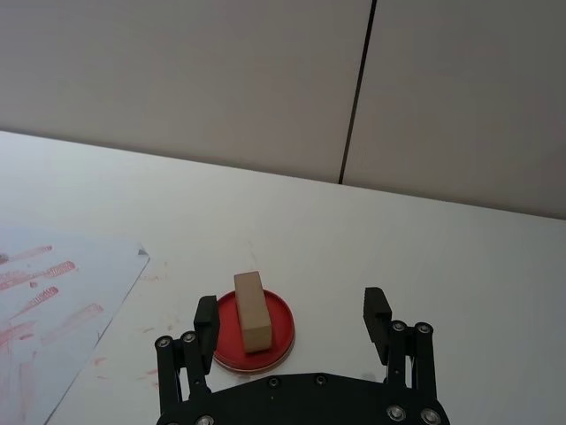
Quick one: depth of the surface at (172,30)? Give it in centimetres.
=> ~35.1 centimetres
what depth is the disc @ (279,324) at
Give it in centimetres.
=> ~26.1 centimetres
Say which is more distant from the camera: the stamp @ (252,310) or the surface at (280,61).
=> The surface at (280,61)
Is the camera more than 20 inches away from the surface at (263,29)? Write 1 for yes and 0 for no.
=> 0
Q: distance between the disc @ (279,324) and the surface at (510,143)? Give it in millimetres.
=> ~294 millimetres
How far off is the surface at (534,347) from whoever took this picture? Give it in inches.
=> ~10.5 inches
